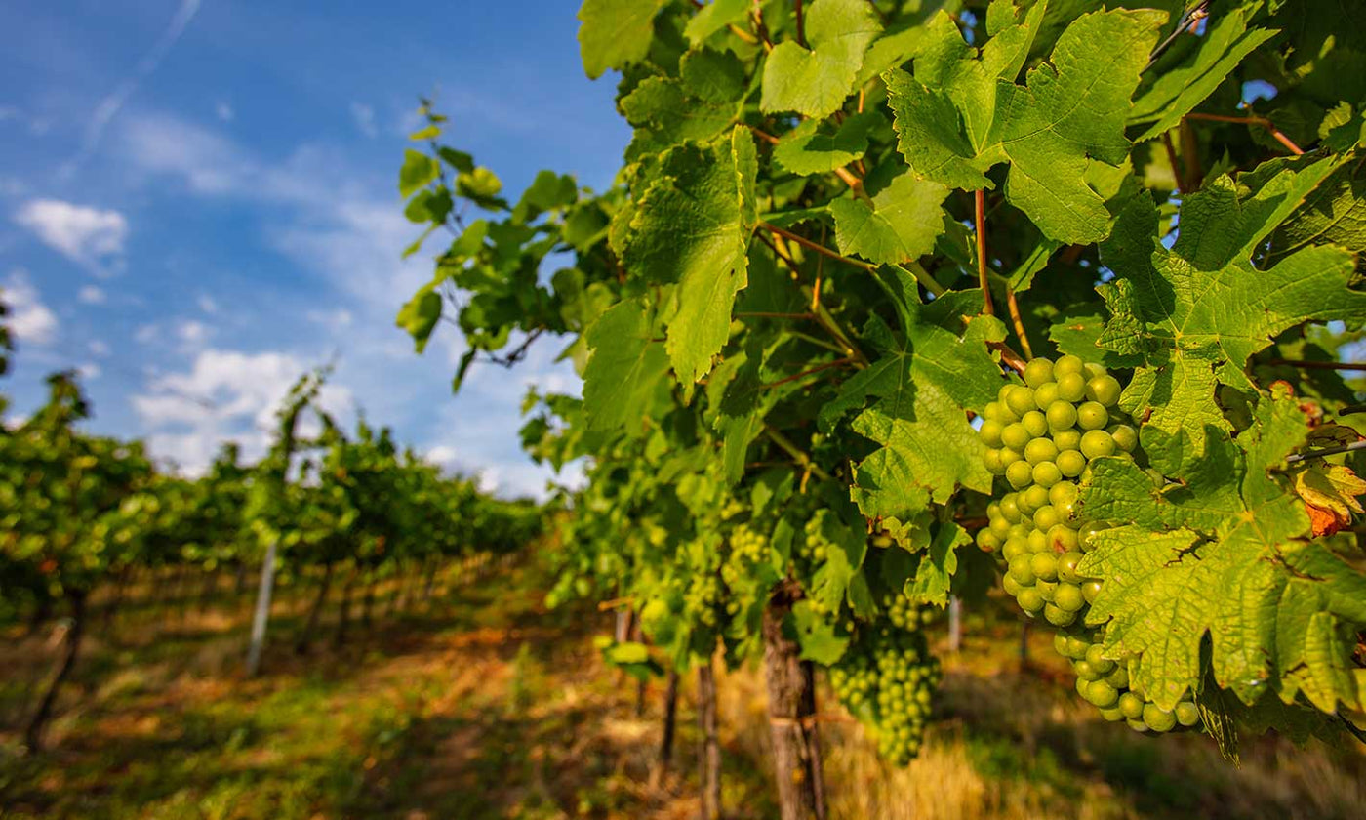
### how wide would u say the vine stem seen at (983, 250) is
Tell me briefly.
Just about 0.4 centimetres.

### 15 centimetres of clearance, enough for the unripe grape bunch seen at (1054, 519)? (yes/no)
yes

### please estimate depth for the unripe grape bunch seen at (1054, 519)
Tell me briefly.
The depth is 32.8 centimetres.

